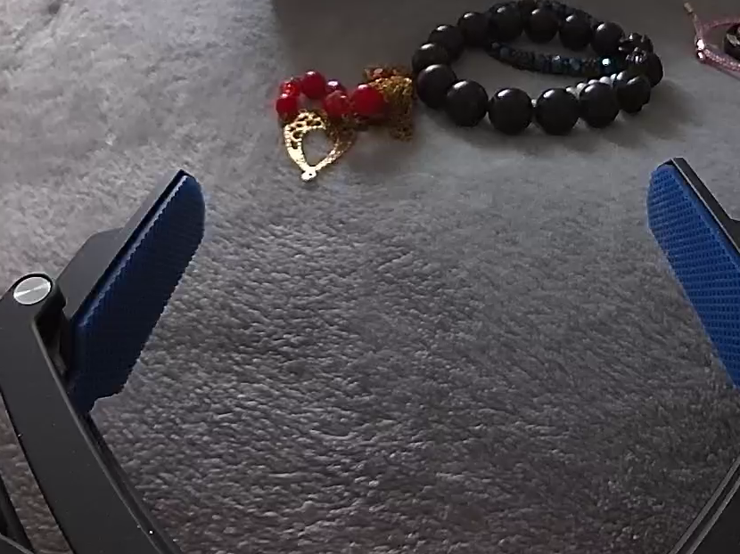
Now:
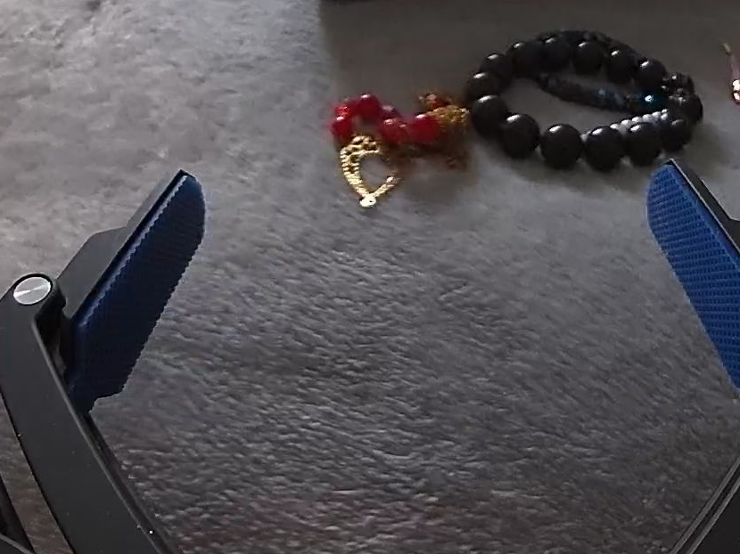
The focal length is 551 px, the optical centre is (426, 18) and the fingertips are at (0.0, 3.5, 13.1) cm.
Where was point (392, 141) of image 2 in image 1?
[335, 115]
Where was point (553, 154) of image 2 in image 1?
[502, 119]
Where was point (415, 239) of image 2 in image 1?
[354, 210]
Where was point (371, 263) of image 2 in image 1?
[309, 235]
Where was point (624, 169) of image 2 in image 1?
[579, 131]
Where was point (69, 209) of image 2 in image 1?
[19, 199]
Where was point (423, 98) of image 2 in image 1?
[370, 72]
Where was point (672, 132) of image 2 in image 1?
[629, 91]
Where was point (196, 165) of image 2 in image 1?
[143, 149]
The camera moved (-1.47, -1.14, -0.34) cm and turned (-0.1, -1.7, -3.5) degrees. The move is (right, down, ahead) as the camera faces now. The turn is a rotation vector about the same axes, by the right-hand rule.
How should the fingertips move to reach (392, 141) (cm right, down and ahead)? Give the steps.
Match in image 1: (335, 115)
Lens distortion: small
With the camera's turn undone = (335, 115) rotated by (0.1, 1.7, 3.5) degrees = (346, 108)
Parallax in x = 346 - 392 = -46 px
Pixels from centre = 346 - 426 = -80 px
Depth = (focal length * move right - pixels from centre * move ahead) / parallax = (551 * (-1.47) - (-80) * (-0.34)) / (-46) = (-809.97 - 27.2) / (-46) = -837.17 / (-46) = 18.2 cm
Right of the camera = (x - centre x) * depth / focal length = (392 - 426) * 18.2 / 551 = -1.1 cm
Down from the camera = (y - centre y) * depth / focal length = (141 - 18) * 18.2 / 551 = 4.1 cm
Offset = (right, down, depth) - fingertips = (-1.1, 4.1, 18.2) - (0.0, 3.5, 13.1) = (-1.1, 0.6, 5.1) cm
Between the fingers? no
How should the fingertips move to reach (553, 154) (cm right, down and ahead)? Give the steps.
Match in image 1: (502, 119)
Lens distortion: too large to triangulate
Depth ≈ 17.2 cm
Right of the camera ≈ 4.1 cm
Down from the camera ≈ 4.4 cm
Offset = (right, down, depth) - fingertips = (4.1, 4.4, 17.2) - (0.0, 3.5, 13.1) = (4.1, 0.9, 4.1) cm
Between the fingers? no
